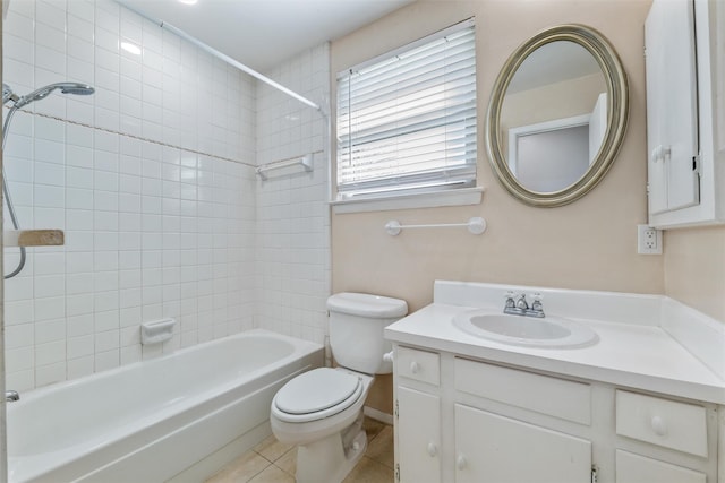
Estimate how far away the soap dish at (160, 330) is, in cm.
192.4
